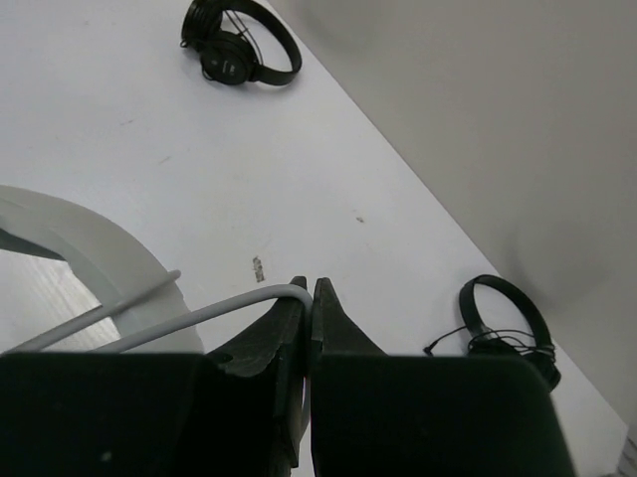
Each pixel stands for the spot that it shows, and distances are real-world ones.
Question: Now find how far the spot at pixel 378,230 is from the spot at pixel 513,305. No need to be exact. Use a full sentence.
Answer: Measured point to point, the spot at pixel 513,305 and the spot at pixel 378,230 are 0.25 m apart.

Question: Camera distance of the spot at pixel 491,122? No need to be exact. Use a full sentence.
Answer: The spot at pixel 491,122 appears at a camera distance of 0.50 m.

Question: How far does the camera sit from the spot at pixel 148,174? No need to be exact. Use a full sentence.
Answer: Looking through the camera, the spot at pixel 148,174 is about 0.46 m away.

